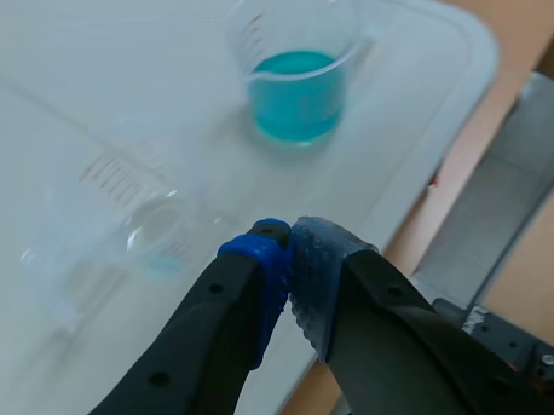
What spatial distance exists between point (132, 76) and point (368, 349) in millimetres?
399

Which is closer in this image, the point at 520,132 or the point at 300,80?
the point at 300,80

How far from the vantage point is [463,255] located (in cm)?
112.3

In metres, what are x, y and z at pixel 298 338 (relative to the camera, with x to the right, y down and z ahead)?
(0.014, 0.086, 0.311)

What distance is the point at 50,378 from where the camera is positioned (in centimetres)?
31.1

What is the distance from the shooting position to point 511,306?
19.99 inches

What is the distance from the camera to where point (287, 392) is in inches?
11.73

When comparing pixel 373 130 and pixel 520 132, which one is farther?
pixel 520 132

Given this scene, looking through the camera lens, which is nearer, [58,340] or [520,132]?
[58,340]

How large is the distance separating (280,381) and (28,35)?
420 millimetres

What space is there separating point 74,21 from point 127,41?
0.072 meters

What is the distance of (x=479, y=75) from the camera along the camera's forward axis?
0.403m

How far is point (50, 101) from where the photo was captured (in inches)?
16.86

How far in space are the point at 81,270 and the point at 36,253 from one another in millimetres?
43

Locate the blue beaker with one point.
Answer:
(296,69)

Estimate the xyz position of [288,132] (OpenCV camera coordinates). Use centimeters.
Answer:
(0.8, -5.8, 37.5)

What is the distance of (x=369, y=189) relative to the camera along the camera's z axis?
0.360 m

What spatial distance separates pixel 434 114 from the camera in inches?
15.31
